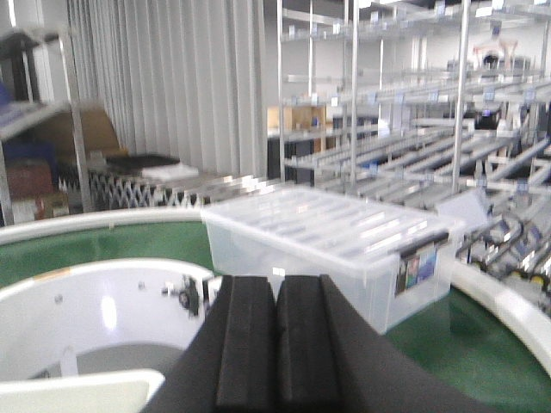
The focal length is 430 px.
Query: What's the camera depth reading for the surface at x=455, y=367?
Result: Approx. 73.8 cm.
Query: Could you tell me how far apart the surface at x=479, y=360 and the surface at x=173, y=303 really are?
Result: Approx. 57.5 cm.
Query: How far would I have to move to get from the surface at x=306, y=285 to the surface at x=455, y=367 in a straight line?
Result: Approx. 74.9 cm.
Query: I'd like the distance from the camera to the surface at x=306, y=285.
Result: Approx. 11.1 cm.
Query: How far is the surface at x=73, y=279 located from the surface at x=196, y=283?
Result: Approx. 25.0 cm.
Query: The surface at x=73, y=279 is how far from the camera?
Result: Approx. 86.1 cm.
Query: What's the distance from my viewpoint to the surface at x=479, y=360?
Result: Approx. 75.3 cm.
